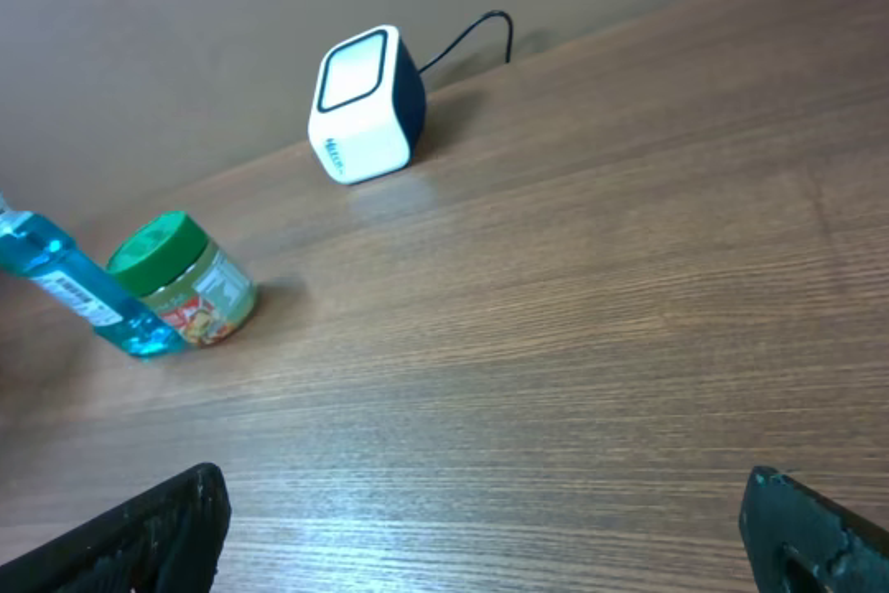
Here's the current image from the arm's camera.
[request] How far ahead of the fingertips, along the gripper's axis, is the small bottle located at <27, 246>? Use a full sentence.
[reply] Along where the gripper points, the separation between its tips and the small bottle located at <27, 246> is 10.5 in.
[request] The small bottle located at <27, 246>, relative to the gripper: left side or right side? Use a full sentence.
[reply] To line up with the small bottle located at <27, 246>, the gripper must shift left.
